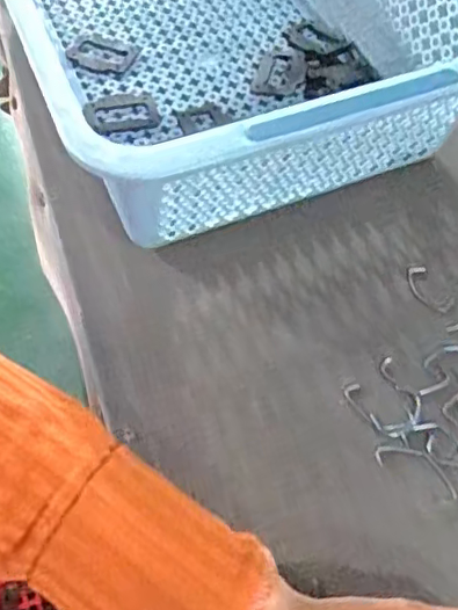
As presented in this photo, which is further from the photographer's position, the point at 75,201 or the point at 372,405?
the point at 75,201

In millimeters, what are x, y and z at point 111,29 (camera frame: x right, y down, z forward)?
(-99, -233, 547)

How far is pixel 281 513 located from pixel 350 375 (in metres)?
0.086

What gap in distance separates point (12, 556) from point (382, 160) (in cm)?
32.4

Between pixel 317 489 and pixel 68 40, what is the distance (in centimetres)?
40.0

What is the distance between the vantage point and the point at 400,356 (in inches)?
15.87

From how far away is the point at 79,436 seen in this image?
293 mm

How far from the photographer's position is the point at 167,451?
37.1 centimetres

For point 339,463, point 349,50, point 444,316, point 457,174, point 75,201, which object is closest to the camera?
point 339,463

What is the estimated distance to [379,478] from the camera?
0.367 m

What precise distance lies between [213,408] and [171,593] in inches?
4.85

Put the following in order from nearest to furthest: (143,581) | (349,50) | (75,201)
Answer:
(143,581) → (349,50) → (75,201)

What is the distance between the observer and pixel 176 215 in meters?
0.397

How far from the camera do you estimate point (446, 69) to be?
0.360 meters

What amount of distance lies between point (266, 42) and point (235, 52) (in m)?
0.030

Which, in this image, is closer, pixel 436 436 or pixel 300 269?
pixel 436 436

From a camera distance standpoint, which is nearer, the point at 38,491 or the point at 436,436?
the point at 38,491

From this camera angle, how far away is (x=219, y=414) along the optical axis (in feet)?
1.251

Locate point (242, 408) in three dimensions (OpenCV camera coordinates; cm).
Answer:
(0.8, 5.5, 38.3)

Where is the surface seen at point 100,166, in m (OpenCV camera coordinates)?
(-0.061, -0.066, 0.316)

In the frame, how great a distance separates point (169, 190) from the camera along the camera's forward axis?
1.191 feet

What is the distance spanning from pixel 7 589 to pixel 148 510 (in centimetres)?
20.4

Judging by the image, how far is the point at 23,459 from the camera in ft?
0.920
